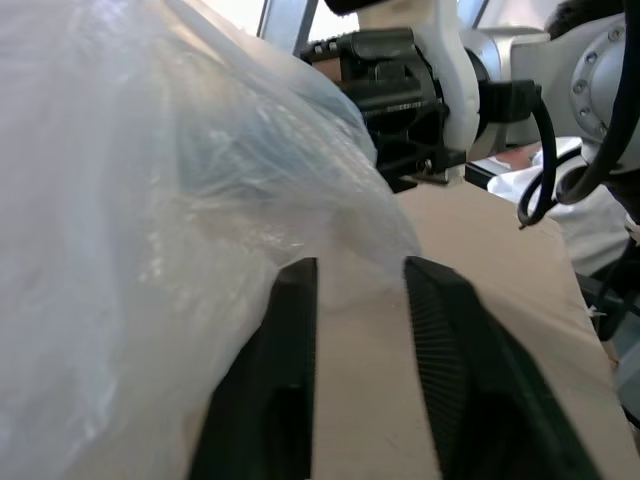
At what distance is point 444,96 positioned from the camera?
0.159 metres

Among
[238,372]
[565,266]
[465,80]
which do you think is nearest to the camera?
[238,372]

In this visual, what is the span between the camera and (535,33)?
0.616 feet

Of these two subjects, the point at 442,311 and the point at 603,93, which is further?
the point at 603,93

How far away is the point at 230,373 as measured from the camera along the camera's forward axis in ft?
0.205

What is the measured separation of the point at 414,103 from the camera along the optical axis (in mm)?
143

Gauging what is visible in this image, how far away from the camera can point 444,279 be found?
0.265 ft

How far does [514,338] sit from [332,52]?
0.115 meters

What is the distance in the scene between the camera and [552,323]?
0.268 meters

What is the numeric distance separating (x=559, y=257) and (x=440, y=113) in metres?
0.313

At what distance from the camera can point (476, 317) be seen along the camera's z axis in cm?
7.0

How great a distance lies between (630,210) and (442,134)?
0.164m

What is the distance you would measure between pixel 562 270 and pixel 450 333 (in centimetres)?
35.9

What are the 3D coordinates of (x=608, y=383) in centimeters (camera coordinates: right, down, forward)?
(16.8, 8.3, 22.7)

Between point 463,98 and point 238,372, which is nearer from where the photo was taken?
point 238,372

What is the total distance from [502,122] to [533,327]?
14.8 centimetres

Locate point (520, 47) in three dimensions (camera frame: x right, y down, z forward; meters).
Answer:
(0.095, -0.093, 0.185)

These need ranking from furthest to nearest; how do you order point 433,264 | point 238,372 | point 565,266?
point 565,266 → point 433,264 → point 238,372

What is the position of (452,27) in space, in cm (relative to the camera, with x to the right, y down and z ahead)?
(5.2, -8.5, 15.4)

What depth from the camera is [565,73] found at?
0.597 ft

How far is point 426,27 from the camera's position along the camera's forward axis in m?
0.153

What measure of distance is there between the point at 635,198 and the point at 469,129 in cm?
12.8
